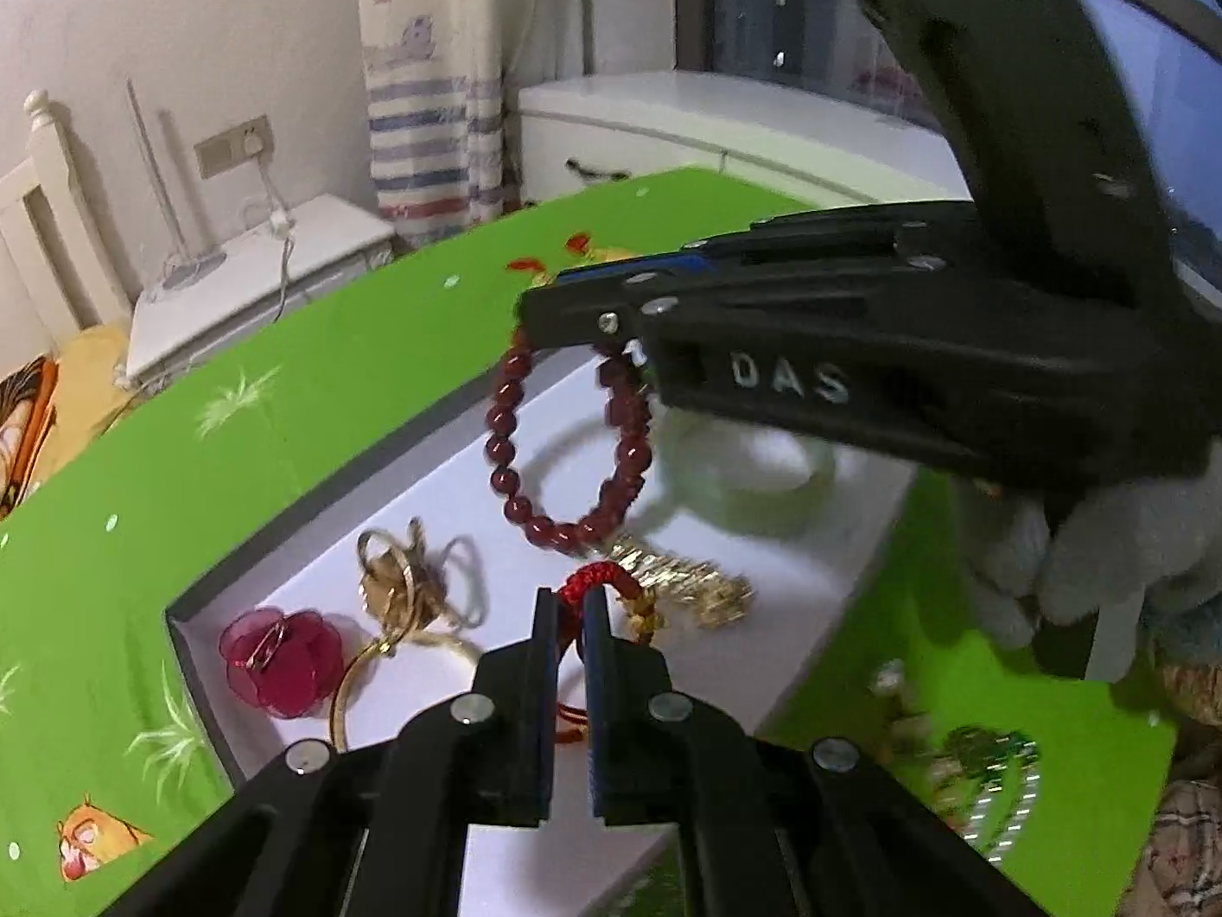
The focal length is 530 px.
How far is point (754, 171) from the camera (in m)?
0.474
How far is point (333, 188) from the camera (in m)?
1.035
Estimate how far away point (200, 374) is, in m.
0.308
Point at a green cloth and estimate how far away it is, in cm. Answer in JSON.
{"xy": [149, 519], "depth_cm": 22.5}
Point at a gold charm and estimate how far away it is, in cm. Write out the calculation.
Pixel: (720, 598)
Edge pixels: (603, 552), (746, 612)
Span in the image = √((746 − 603)² + (612 − 552)²) = 155 px
Physical span ≈ 5.7 cm
Distance from the camera = focal length × physical span / span in the image = 530 × 5.7 / 155 = 19.5 cm
